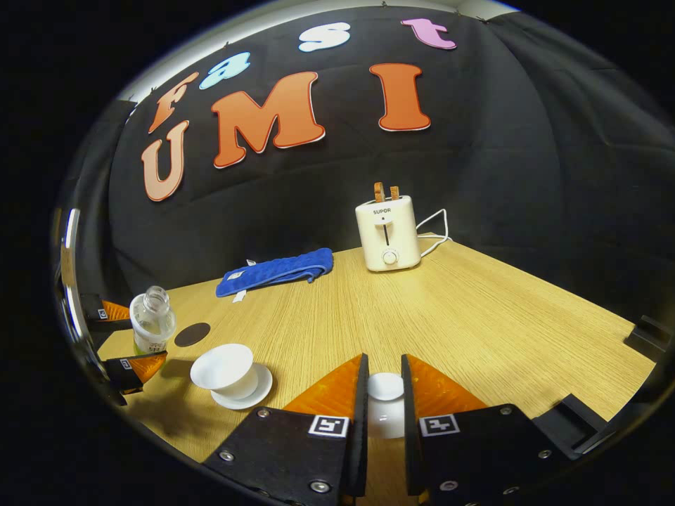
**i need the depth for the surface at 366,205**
50.0 centimetres

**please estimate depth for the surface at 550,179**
44.8 centimetres

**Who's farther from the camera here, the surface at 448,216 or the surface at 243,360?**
the surface at 448,216

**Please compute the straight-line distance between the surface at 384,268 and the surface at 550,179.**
65.2 centimetres

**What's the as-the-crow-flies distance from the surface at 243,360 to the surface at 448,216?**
80.3 centimetres

